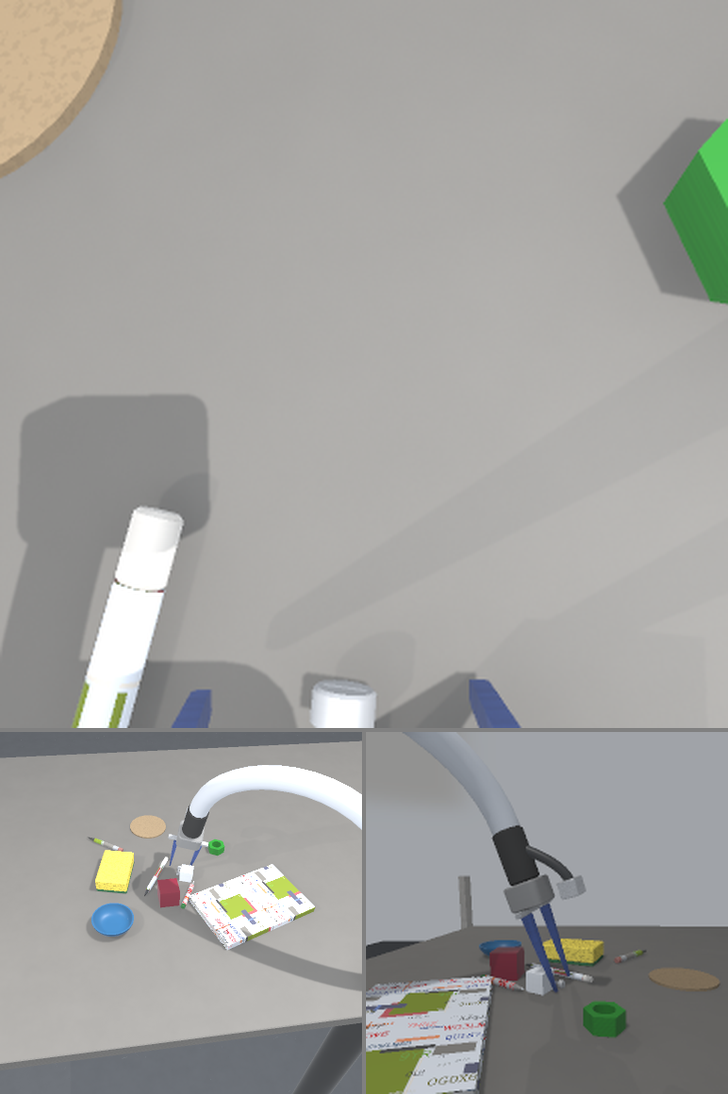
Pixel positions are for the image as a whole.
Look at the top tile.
Query: The point at x=402, y=547 — depth, in inches?
Result: 5.1
Query: How far away does the point at x=101, y=182 sit from the point where this was shot, in inches?
Result: 6.2
Query: I wonder if the point at x=348, y=463 is further away from the camera than the point at x=180, y=79.
Result: No.
